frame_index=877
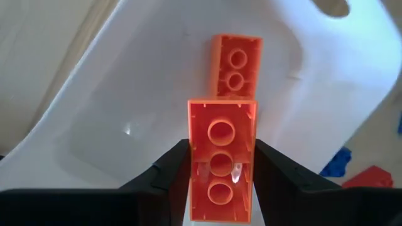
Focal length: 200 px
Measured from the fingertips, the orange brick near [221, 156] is 0.010 meters away.
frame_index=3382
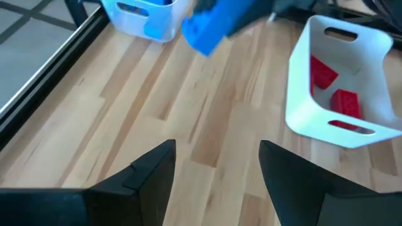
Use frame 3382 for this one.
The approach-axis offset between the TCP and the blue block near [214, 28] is 0.109 meters.
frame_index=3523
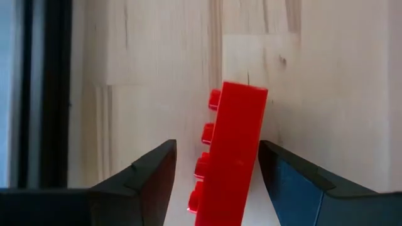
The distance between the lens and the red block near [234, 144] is 0.083 meters.
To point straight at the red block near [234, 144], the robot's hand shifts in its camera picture up.
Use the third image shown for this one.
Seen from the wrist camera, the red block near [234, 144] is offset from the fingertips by 0.003 meters to the right.
